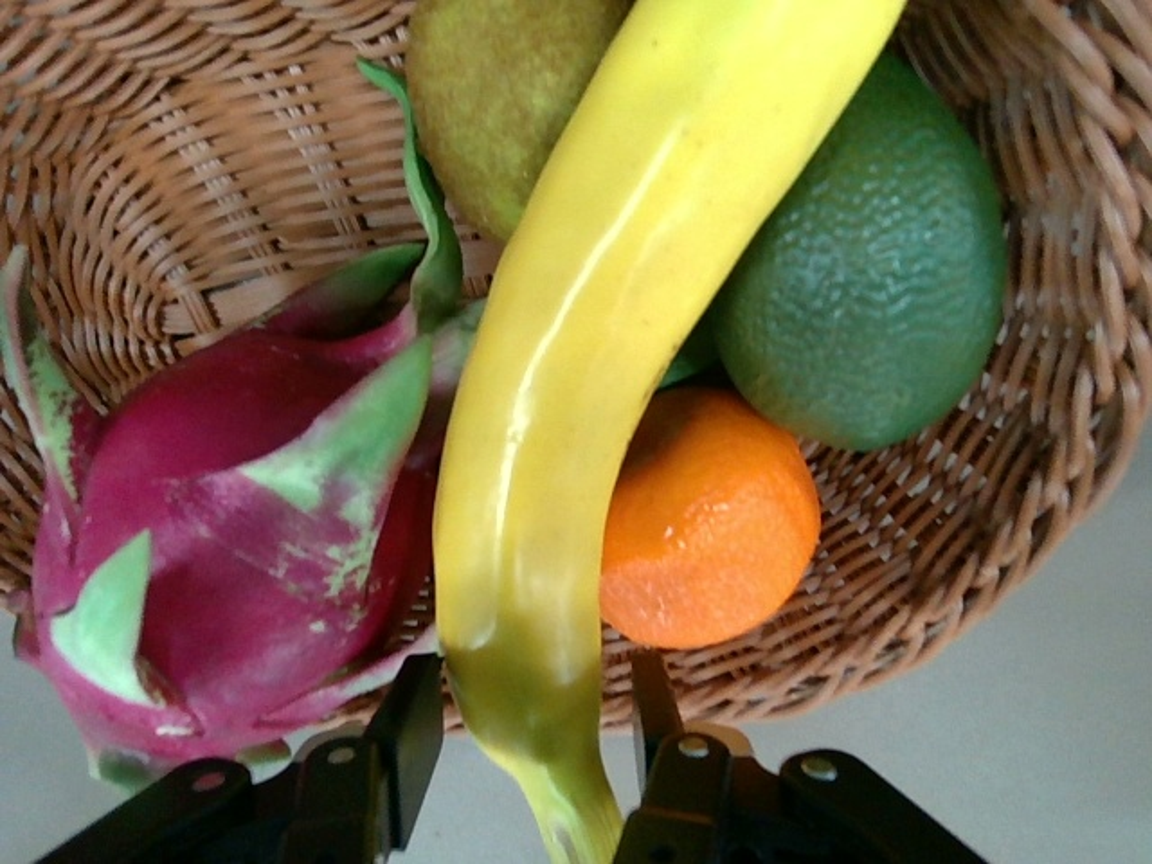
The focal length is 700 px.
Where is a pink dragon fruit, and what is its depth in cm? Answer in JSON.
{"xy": [234, 562], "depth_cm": 15.3}
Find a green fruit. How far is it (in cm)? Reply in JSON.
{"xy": [854, 319], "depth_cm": 13.4}
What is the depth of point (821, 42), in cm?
9.8
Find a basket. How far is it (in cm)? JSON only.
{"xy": [202, 148], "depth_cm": 20.2}
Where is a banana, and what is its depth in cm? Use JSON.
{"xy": [710, 103], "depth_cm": 9.9}
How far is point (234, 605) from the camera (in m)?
0.155
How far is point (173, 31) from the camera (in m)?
0.177
